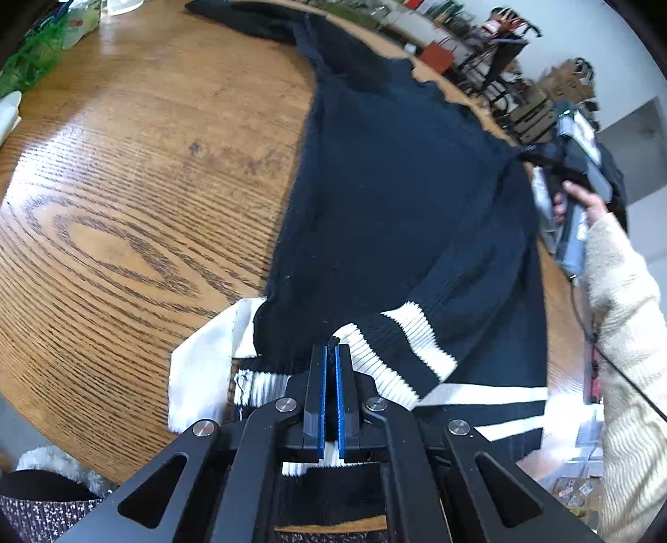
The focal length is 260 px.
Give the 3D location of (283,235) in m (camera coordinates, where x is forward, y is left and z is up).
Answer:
(0.145, 0.028, 0.021)

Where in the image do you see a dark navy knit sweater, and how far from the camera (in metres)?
[397, 197], 0.193 metres

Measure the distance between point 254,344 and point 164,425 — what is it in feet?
0.206

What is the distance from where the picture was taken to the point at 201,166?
0.447 ft

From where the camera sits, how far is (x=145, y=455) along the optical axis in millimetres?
76

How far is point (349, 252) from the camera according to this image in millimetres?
158

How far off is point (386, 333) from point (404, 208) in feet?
0.328

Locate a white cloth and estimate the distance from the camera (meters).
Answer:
(201, 376), 0.101 meters

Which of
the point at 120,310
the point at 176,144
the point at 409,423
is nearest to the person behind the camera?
the point at 409,423

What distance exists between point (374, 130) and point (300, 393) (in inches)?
8.53

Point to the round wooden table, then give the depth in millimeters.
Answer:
[141,162], 119 millimeters

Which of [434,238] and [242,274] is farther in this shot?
[434,238]

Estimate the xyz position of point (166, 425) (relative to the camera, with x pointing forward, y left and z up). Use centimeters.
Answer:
(8.8, 7.9, -7.1)

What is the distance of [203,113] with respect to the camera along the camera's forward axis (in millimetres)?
149

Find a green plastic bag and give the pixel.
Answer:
[30, 55]

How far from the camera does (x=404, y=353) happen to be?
0.465 ft

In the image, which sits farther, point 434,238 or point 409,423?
point 434,238

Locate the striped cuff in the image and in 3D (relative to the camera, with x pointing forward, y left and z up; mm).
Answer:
(376, 346), at (136, -23, -41)

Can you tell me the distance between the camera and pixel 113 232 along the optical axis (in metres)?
0.102

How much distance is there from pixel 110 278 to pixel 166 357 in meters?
0.051

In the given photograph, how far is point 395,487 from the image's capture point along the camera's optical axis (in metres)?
0.043

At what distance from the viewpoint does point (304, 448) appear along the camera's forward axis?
5.9 cm
